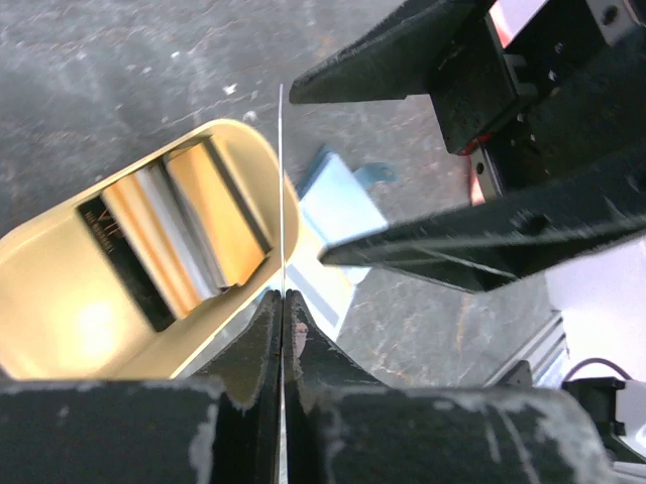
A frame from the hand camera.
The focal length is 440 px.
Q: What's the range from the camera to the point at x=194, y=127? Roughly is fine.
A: It's 29 centimeters away.
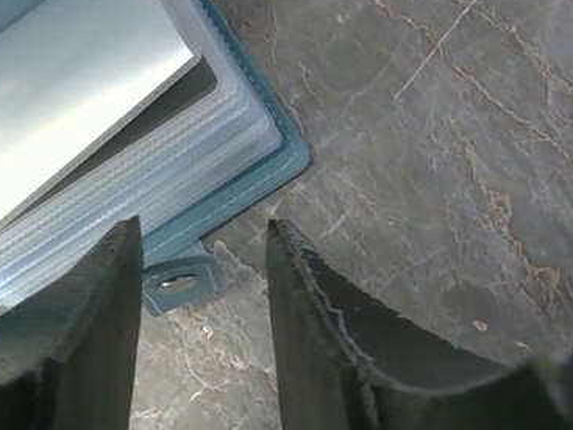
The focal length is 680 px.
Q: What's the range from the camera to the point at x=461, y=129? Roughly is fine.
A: It's 19 centimeters away.
